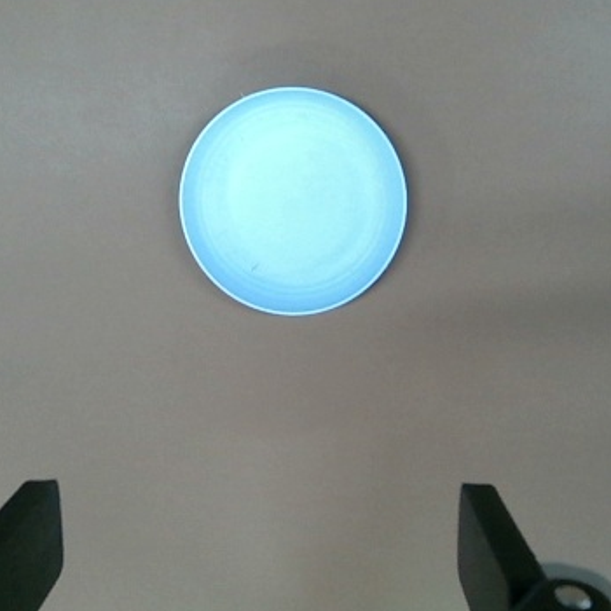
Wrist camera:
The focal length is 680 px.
Prompt: Distance of the blue plate near column 290, row 180 from the lens? I need it in centimetres.
Response: 60.4 centimeters

Prompt: Is the blue plate near column 290, row 180's width bigger than 10 centimeters?
Response: yes

